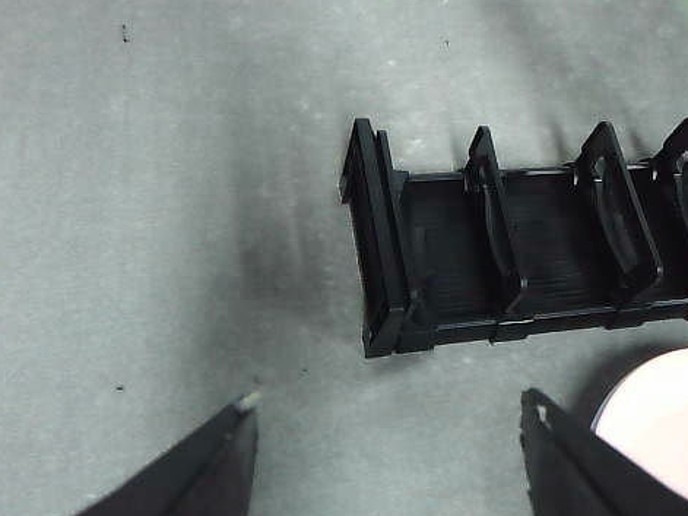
**how far ahead of the gripper tips is the rack near (482, 252) along its axis
Tell me briefly.**
29.9 centimeters ahead.

**how much to nudge the hand left or right for the rack near (482, 252)
Tell me briefly.**
About 5.9 centimeters to the right, I think.

